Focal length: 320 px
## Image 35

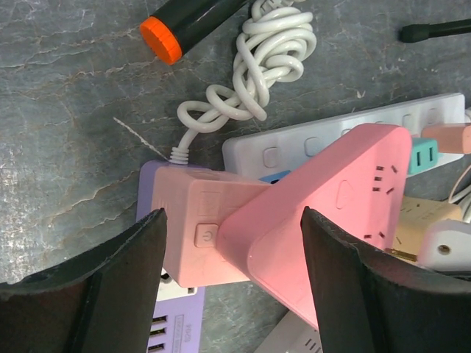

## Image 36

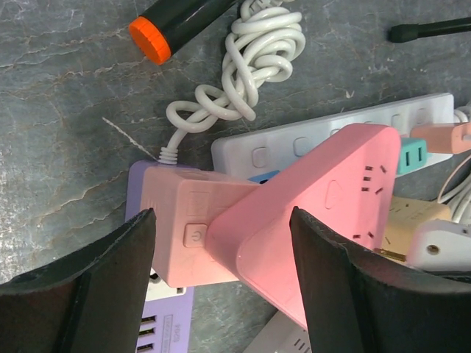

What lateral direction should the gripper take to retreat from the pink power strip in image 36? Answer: left
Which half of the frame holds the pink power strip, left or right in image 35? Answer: right
